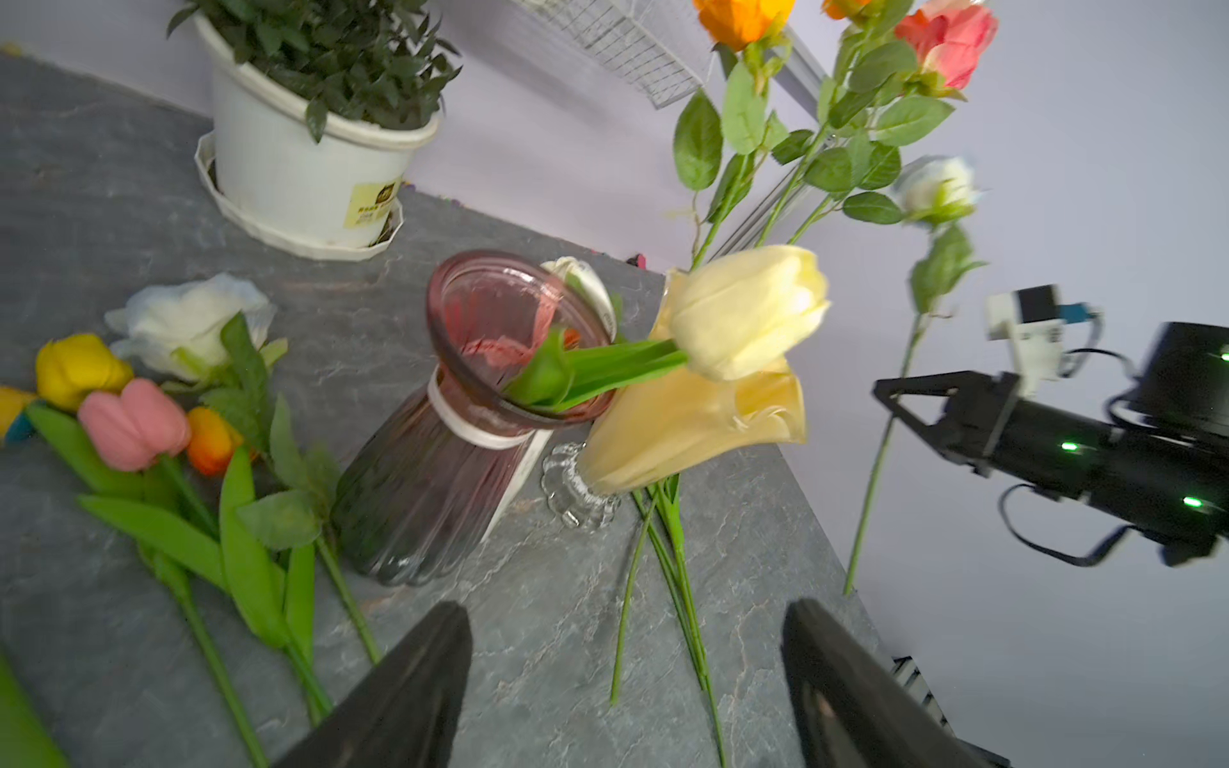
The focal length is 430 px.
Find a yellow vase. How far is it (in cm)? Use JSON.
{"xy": [676, 420], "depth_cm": 30.6}
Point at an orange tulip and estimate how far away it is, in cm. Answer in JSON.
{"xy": [215, 438], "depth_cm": 25.9}
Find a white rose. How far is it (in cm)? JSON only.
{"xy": [168, 318], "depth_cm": 25.9}
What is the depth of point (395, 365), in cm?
39.8
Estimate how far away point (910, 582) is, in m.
0.645
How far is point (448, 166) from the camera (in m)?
0.578
